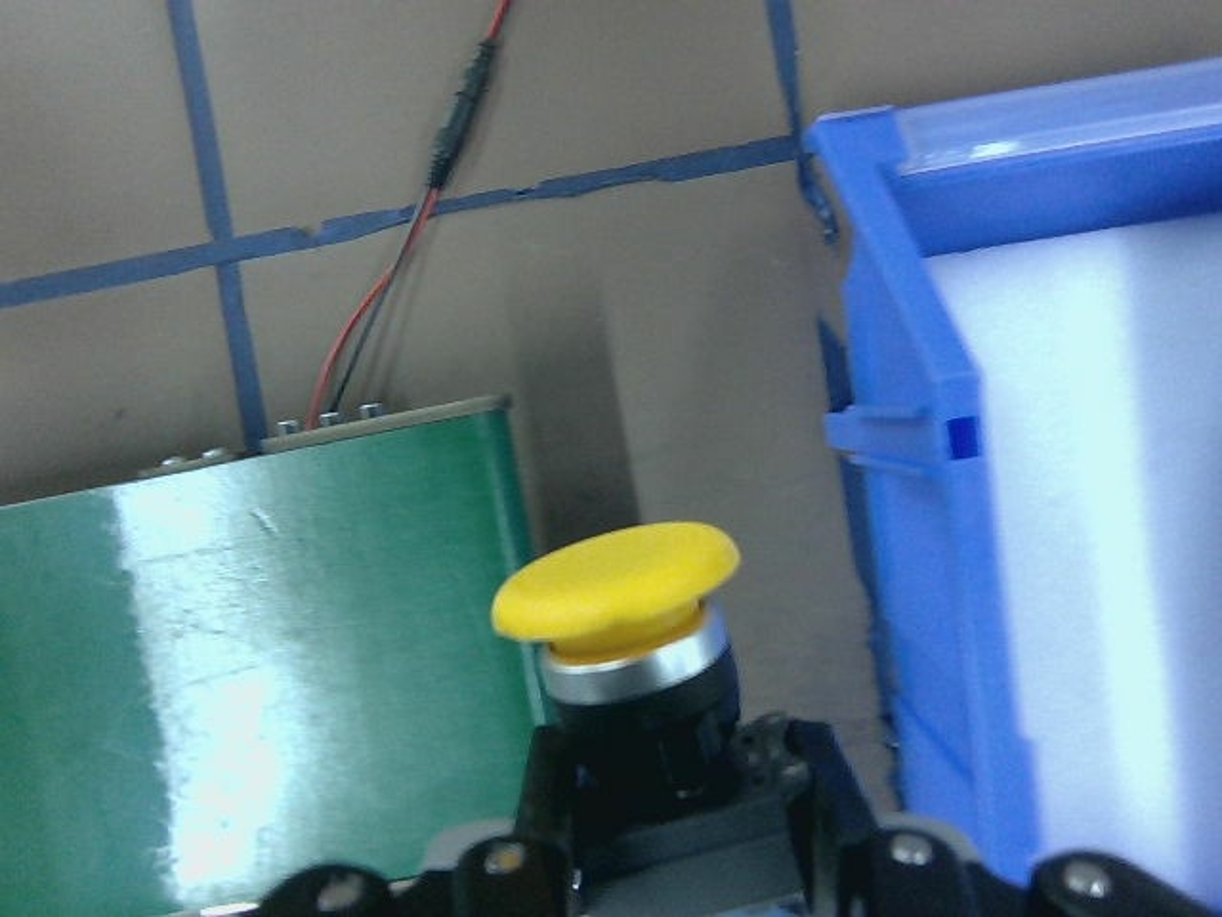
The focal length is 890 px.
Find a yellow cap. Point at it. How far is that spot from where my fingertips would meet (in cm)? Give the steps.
Where the fingertips would meet: pixel (680, 778), depth ~ 16.0 cm
Yellow cap: pixel (617, 593), depth ~ 13.8 cm
Forward = object depth - fingertip depth = 13.8 - 16.0 = -2.2 cm
Right of the fingertips ~ -1.1 cm
Down from the fingertips ~ -3.7 cm
Total distance = sqrt(forward**2 + right**2 + down**2) = sqrt((-2.2)**2 + (-1.1)**2 + (-3.7)**2) = 4.4 cm
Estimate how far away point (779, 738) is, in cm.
15.0
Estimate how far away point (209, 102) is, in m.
0.360
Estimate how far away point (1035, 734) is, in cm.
33.3
